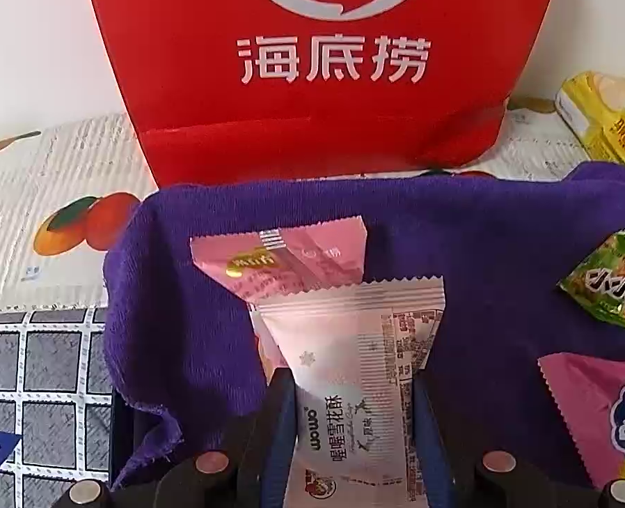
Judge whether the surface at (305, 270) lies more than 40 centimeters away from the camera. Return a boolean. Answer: false
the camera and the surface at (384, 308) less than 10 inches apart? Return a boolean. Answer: true
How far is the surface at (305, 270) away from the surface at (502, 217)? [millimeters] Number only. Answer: 131
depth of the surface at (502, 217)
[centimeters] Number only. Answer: 22.8
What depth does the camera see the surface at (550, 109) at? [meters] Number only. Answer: 0.335
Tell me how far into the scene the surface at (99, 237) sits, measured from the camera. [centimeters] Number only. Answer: 25.0
